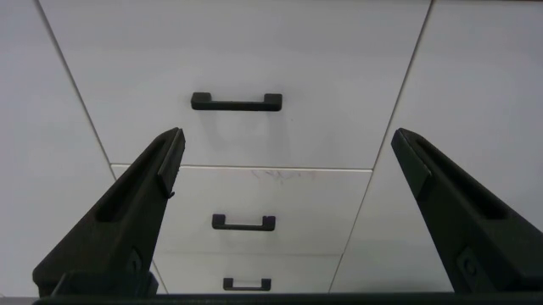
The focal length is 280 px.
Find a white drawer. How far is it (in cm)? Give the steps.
Location: (195, 274)
Edges: (159, 272), (332, 275)
Apparent size = sqrt((332 - 159)^2 + (275 - 272)^2) = 173 px
Actual size: about 35.5 cm
Depth = focal length * actual size / apparent size = 280 * 35.5 / 173 = 57.5 cm
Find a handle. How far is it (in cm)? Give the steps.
Location: (202, 102)
Edges: (191, 101), (281, 102)
Apparent size = sqrt((281 - 191)^2 + (102 - 101)^2) = 90 px
Actual size: about 9.8 cm
Depth = focal length * actual size / apparent size = 280 * 9.8 / 90 = 30.5 cm
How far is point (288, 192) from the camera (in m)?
0.414
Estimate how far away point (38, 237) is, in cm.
48.9
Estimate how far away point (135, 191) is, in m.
0.093
